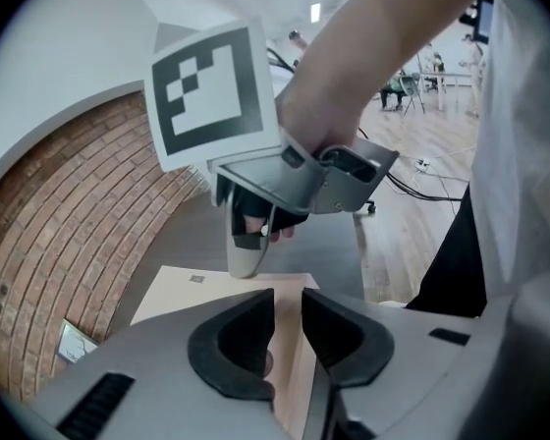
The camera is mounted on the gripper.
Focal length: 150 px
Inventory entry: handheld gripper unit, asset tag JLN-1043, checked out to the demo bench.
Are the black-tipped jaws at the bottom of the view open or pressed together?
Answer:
They are open, with a gap between them.
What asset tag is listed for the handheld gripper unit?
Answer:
The asset tag is JLN-1043.
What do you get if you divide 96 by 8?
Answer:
96 divided by 8 is 12.
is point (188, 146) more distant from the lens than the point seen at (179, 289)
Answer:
nope
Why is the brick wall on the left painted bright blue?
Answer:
It isn't blue; the bricks are reddish-brown.
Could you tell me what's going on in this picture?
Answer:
Someone is holding a metal gripper device with a black-and-white square marker on it over a grey table, seen from another gripper with black-tipped jaws, with a brick wall and an open room around them.
